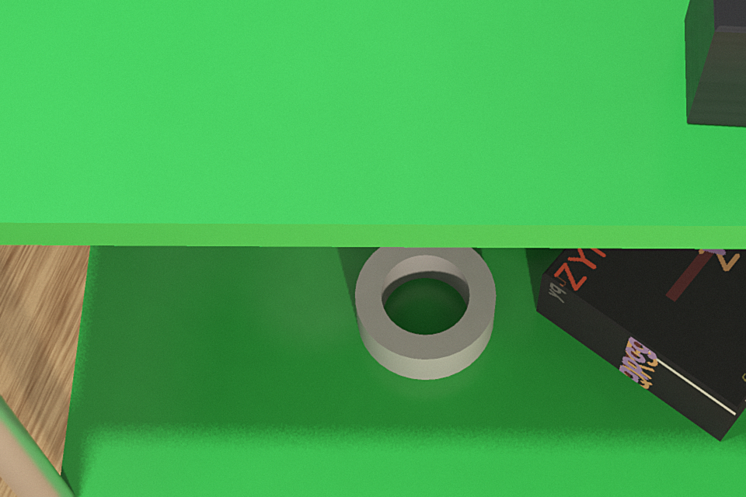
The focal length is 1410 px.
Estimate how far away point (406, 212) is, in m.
0.304
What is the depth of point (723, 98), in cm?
30.1
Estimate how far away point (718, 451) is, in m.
0.497
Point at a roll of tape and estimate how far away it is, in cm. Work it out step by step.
Position in the image: (425, 349)
Opposite edges: (357, 313), (493, 313)
Size in the image = 493 - 357 = 136 px
True size ≈ 4.9 cm
Depth = focal length × true size / size in the image = 1410 × 4.9 / 136 = 50.8 cm
